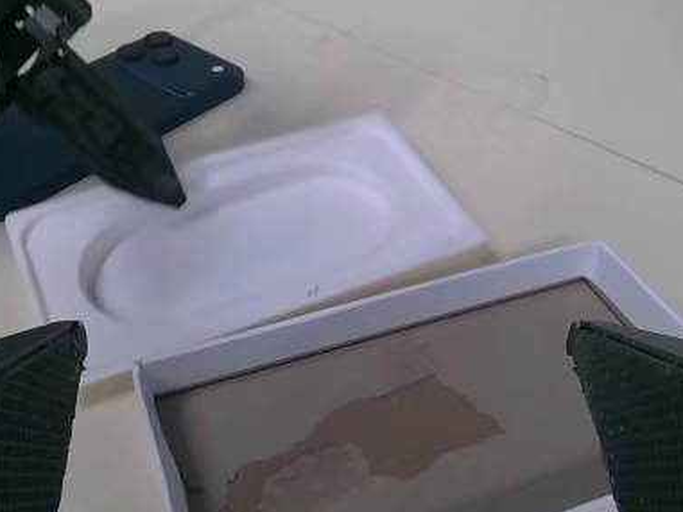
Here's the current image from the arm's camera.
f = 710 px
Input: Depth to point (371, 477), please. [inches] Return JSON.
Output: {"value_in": 8.2}
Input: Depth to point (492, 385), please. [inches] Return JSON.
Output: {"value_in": 9.2}
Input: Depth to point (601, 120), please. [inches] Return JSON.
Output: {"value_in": 13.7}
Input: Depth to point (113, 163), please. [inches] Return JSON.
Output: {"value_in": 11.1}
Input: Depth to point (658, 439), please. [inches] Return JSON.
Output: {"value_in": 3.3}
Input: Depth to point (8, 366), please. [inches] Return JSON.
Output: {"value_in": 2.9}
